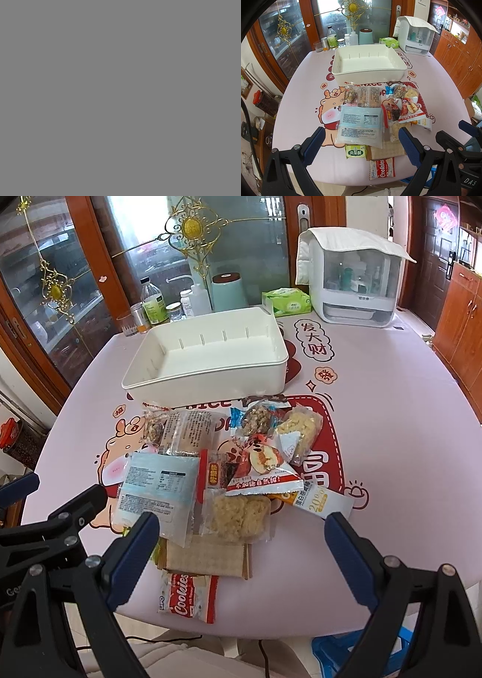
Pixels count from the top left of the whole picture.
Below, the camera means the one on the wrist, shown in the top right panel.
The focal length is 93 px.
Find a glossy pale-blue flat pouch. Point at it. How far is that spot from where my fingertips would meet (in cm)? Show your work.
Where the fingertips would meet: at (360, 126), depth ≈ 13.1 cm
Glossy pale-blue flat pouch: at (360, 123), depth ≈ 27.8 cm
Ahead = object depth - fingertip depth = 27.8 - 13.1 = 14.7 cm
Right of the fingertips ≈ 0.1 cm
Down from the fingertips ≈ 3.0 cm
Distance = sqrt(ahead^2 + right^2 + down^2) = sqrt(14.7^2 + 0.1^2 + 3.0^2) = 15.0 cm
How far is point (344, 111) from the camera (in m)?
0.304
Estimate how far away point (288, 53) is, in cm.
106.7
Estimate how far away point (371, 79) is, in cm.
37.8
